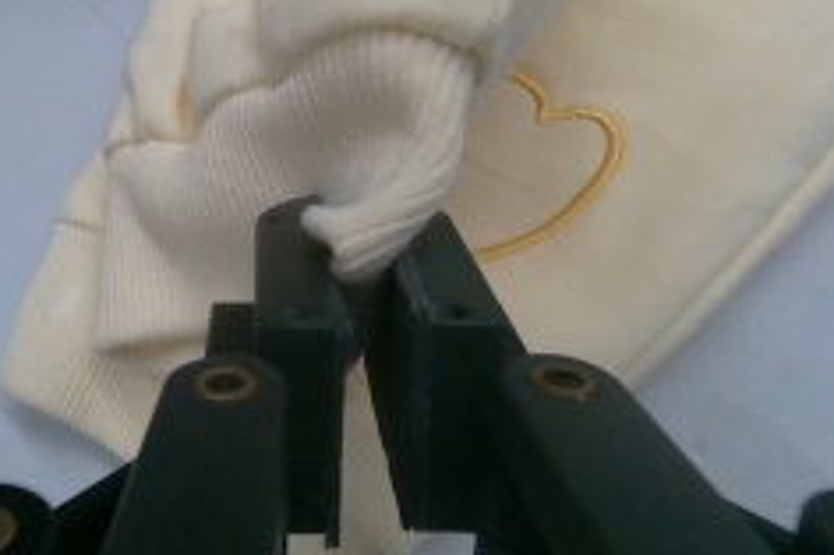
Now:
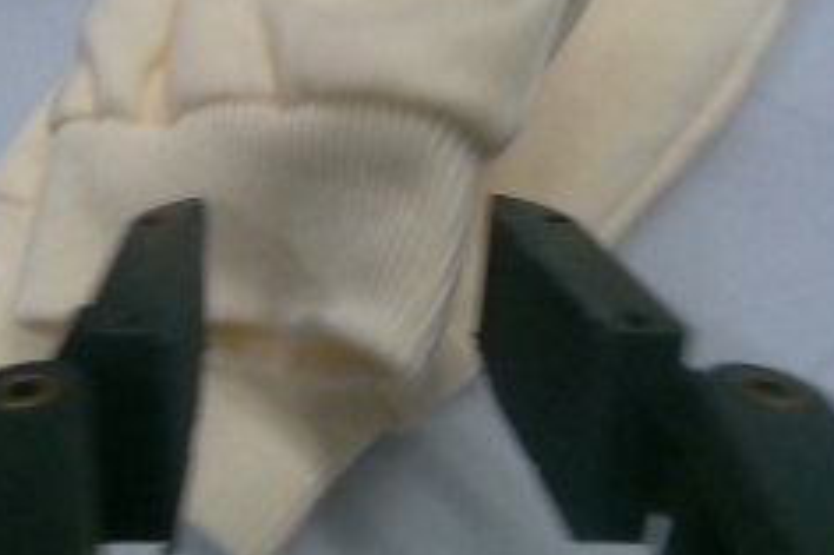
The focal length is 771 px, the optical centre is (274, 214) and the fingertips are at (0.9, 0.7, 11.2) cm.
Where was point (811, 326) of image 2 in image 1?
out of view
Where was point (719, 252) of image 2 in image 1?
[829, 319]
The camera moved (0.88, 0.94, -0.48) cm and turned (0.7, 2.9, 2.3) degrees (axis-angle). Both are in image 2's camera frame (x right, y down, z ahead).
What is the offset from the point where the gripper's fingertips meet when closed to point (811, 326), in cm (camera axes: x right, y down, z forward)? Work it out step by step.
In image 1: out of view, so can't triangulate
Depth ≈ 13.6 cm
Right of the camera = (x - centre x) × depth / focal length = (811 - 274) × 13.6 / 771 = 9.5 cm
Down from the camera = (y - centre y) × depth / focal length = (326 - 214) × 13.6 / 771 = 2.0 cm
From the fingertips = (right, down, depth) - fingertips = (9.5, 2.0, 13.6) - (0.9, 0.7, 11.2) = (8.6, 1.3, 2.4) cm
Would the fingertips close on that exact spot? no
